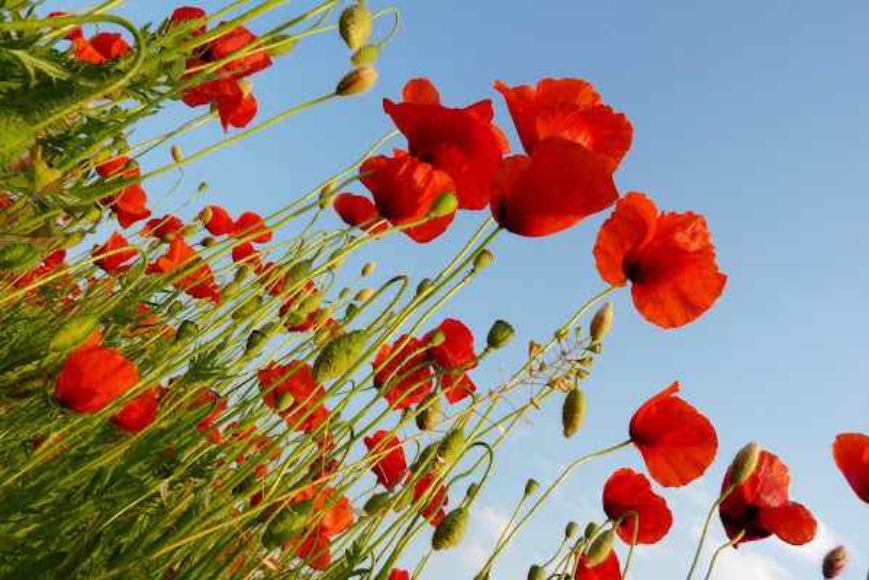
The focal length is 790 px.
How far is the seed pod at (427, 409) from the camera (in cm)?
41.9
